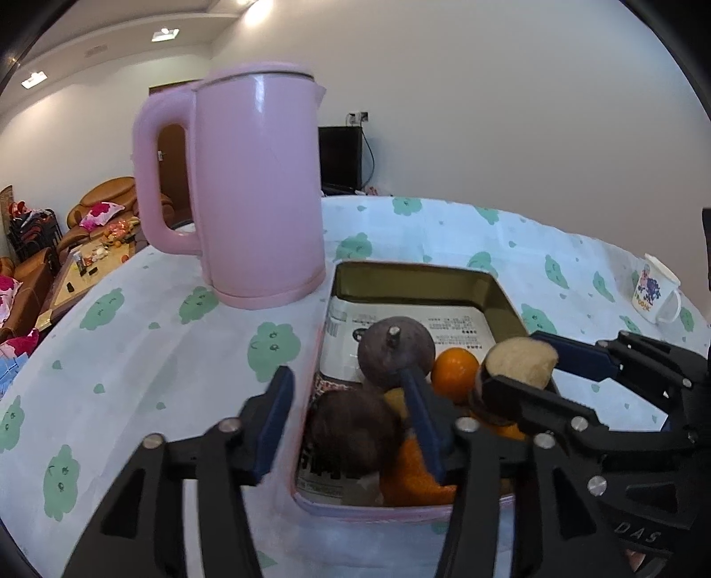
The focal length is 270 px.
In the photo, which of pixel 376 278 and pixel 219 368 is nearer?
pixel 219 368

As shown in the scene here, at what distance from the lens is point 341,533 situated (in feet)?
0.341

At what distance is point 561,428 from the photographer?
0.068 metres

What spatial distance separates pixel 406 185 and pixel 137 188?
1.595 meters

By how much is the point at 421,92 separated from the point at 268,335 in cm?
162.4

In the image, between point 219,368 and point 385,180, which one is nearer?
point 219,368

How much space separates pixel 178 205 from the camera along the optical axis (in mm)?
3267

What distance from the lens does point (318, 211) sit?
0.887ft

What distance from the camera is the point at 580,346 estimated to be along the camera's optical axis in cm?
10.1

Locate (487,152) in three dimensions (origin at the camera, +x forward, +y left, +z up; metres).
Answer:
(1.104, -0.713, 0.782)

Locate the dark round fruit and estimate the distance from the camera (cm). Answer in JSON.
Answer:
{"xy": [351, 431], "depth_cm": 11.2}

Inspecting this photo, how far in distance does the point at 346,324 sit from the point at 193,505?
182 millimetres

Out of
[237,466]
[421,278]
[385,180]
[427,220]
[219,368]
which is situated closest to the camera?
[237,466]

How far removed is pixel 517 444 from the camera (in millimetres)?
66

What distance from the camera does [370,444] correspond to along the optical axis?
0.357ft

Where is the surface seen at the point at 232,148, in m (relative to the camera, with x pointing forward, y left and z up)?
(0.180, 0.095, 0.127)

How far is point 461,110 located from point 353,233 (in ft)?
4.311

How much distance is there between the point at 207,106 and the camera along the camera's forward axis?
0.509 feet
